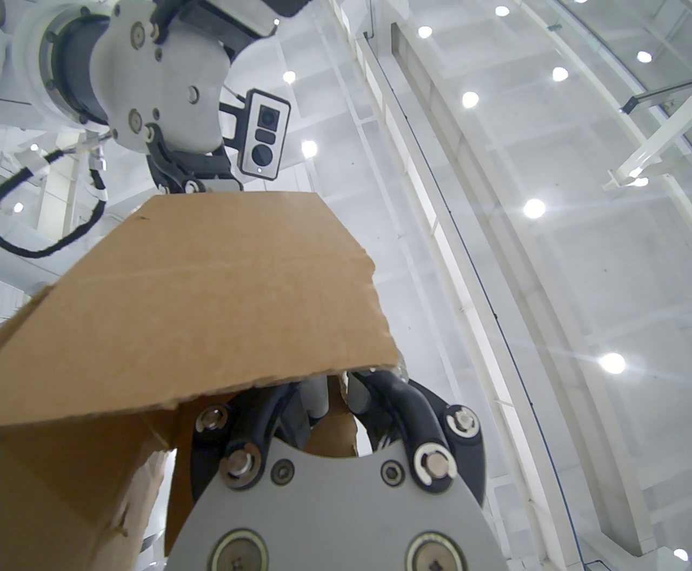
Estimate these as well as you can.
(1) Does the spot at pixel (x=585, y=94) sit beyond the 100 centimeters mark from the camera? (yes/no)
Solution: Yes.
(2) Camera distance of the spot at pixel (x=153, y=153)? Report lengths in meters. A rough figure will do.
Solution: 0.13 meters.
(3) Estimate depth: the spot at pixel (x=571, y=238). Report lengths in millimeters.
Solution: 3952 millimeters.
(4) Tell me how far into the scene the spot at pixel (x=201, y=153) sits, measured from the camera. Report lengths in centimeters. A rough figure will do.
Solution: 14 centimeters.
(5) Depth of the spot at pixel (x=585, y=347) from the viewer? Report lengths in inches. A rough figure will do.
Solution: 152 inches.
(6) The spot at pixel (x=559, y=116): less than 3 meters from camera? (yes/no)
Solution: No.
